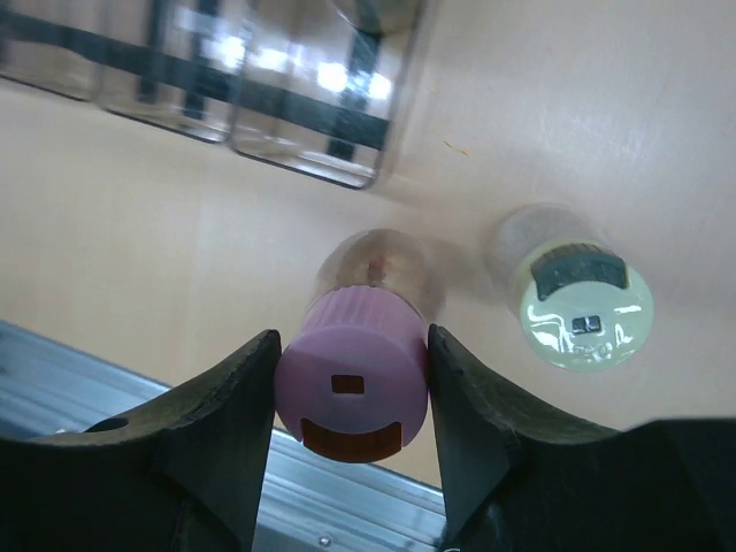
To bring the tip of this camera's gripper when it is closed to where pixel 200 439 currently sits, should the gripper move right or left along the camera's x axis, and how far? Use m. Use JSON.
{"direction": "left", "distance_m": 0.025}

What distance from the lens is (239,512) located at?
10.3 cm

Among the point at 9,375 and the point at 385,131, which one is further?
the point at 9,375

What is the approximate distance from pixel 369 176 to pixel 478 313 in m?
0.11

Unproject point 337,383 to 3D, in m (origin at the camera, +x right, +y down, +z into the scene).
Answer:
(-0.009, 0.030, 0.130)

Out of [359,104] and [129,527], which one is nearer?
[129,527]

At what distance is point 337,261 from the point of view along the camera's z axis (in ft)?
0.95

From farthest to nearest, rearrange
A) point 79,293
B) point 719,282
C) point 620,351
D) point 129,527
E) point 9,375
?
point 9,375
point 79,293
point 719,282
point 620,351
point 129,527

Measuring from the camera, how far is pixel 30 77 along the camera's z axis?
307 millimetres

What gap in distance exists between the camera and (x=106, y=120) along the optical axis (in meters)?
0.30

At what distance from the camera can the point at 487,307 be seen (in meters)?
0.28

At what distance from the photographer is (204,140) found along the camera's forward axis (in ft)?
0.96

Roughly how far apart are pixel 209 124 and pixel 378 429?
23.6cm

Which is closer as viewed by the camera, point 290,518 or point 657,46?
point 657,46

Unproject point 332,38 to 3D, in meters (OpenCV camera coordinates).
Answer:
(-0.022, -0.140, 0.262)

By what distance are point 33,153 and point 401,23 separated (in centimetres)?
27.2

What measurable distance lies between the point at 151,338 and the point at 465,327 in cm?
23.1

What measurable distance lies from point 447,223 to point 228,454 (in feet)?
0.68

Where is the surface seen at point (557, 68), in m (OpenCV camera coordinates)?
(0.101, -0.114, 0.243)

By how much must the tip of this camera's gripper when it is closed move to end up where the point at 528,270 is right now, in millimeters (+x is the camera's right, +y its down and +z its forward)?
(67, -23, 28)

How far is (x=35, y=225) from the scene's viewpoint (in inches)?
13.22

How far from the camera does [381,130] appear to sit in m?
0.27

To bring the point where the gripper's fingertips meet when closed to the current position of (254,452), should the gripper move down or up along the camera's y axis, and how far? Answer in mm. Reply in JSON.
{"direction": "down", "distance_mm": 25}

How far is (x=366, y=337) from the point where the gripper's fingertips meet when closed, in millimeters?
23

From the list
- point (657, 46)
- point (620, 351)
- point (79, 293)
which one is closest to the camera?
point (620, 351)

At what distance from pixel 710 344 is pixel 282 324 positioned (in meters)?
0.26

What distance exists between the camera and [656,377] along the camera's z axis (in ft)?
0.89
